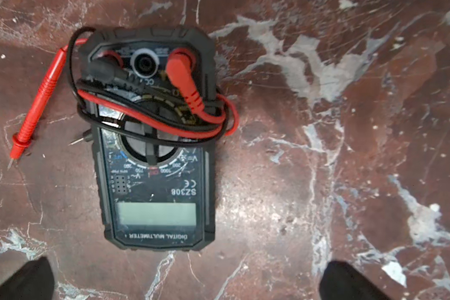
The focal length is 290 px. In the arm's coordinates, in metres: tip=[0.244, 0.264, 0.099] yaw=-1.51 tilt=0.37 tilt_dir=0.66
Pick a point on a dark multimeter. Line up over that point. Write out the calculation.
Dark multimeter: at (155, 182)
Spot straight below the gripper: (211, 190)
Gap right in the image ≈ -0.029 m
Gap up in the image ≈ 0.005 m
Image right, in the arm's axes = (cos(yaw), sin(yaw)) = (cos(-1.51), sin(-1.51)) = (0.061, -0.998)
Image up, in the arm's axes = (-sin(yaw), cos(yaw)) = (0.998, 0.061)
Move = gap right · image right + gap up · image up = -0.029 · (0.061, -0.998) + 0.005 · (0.998, 0.061) = (0.003, 0.029) m
Target = tip + move = (0.244, 0.264) + (0.003, 0.029) = (0.247, 0.293) m
Length of the move = √(0.003² + 0.029²) = 0.029 m
Lined up already (within 0.02 m)? 0.029 ≥ 0.02, so no
